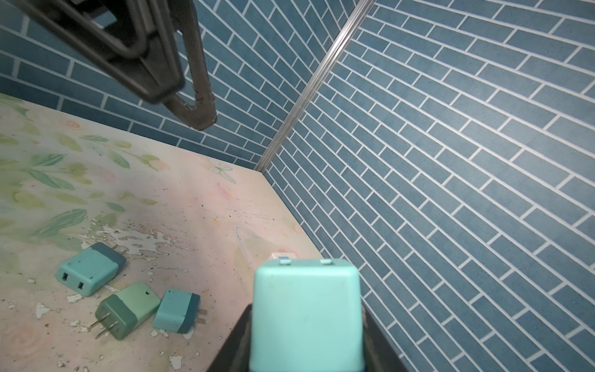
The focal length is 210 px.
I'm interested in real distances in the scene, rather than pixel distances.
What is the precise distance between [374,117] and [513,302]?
0.549 m

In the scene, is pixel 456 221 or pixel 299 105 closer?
pixel 456 221

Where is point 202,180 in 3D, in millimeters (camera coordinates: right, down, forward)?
(-268, -30, 571)

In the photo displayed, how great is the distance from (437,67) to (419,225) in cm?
41.7

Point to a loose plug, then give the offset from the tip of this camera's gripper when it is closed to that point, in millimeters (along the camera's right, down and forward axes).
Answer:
[90, 272], offset (-239, 33, 141)

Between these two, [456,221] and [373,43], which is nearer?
[456,221]

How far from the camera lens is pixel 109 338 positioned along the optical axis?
0.226m

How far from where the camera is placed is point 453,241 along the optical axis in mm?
524

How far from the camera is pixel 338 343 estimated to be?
0.073 meters

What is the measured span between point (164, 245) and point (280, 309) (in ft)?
1.193

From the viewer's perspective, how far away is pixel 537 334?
1.399ft

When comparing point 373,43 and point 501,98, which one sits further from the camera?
point 373,43

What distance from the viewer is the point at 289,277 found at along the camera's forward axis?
0.076 meters

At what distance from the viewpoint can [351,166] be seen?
70.1 centimetres

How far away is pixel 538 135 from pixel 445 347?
0.502 m

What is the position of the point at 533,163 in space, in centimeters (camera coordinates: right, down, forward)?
(51.3, -6.2, 45.8)

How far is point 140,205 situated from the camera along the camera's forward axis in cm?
38.3

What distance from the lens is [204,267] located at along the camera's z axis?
373mm
